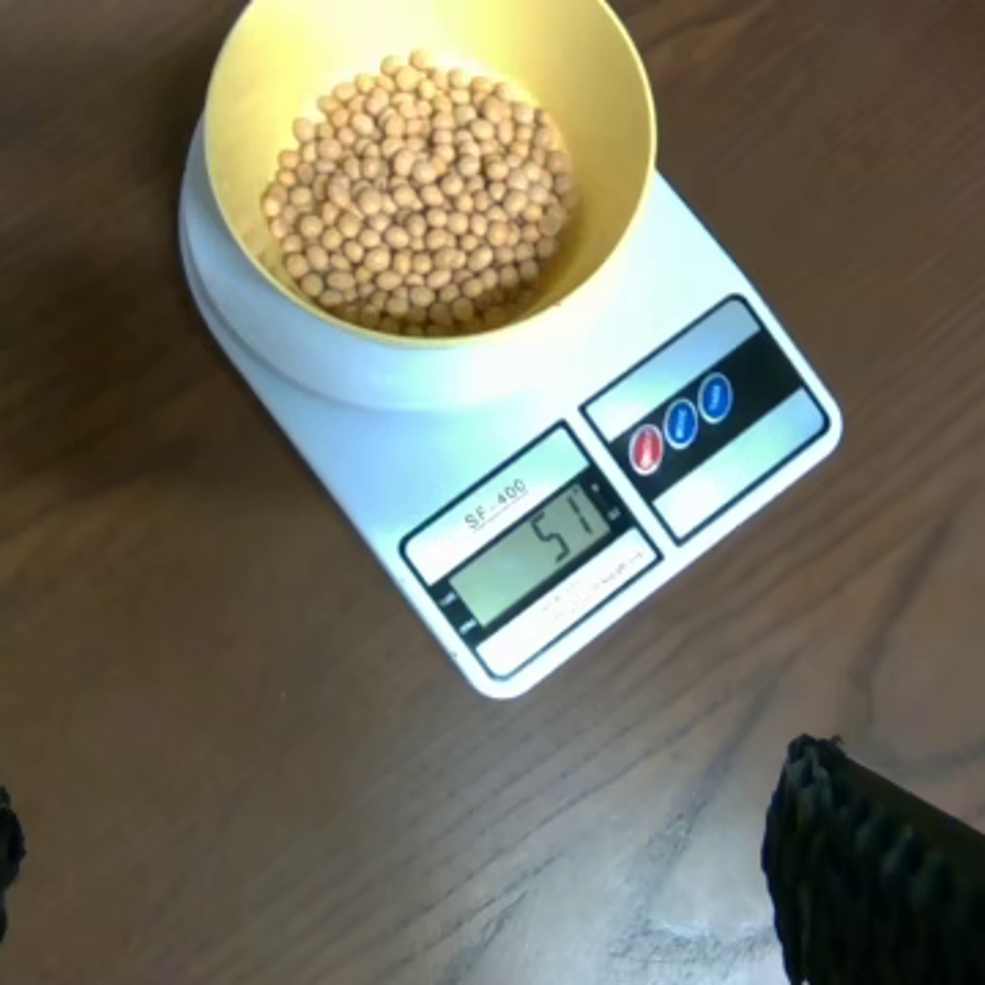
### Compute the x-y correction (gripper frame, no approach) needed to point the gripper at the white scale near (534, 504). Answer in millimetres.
right 45 millimetres / down 55 millimetres

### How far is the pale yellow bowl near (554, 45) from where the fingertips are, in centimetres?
around 24.3 centimetres

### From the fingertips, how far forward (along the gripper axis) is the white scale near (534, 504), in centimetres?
around 18.1 centimetres

